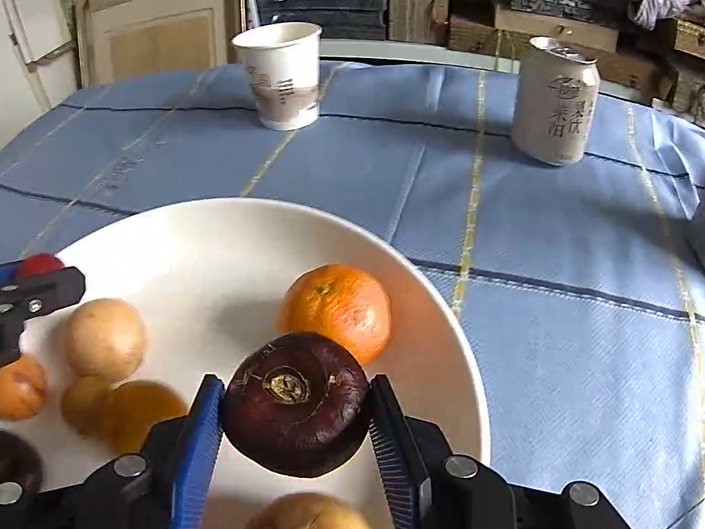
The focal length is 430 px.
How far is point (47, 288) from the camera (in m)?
0.17
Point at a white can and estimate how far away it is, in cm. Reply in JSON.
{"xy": [557, 86], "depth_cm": 23.4}
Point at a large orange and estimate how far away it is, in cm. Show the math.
Position in the image: (338, 302)
Opposite edges: (290, 288), (390, 329)
Size in pixels = √((390 - 290)² + (329 - 288)²) = 108 px
Actual size ≈ 4.4 cm
Distance = focal length × actual size / size in pixels = 430 × 4.4 / 108 = 17.5 cm
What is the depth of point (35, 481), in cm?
14.7
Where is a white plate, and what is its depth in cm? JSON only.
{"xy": [208, 271], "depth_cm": 23.3}
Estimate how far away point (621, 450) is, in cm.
14.2
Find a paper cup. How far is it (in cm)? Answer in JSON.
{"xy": [277, 55], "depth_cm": 29.8}
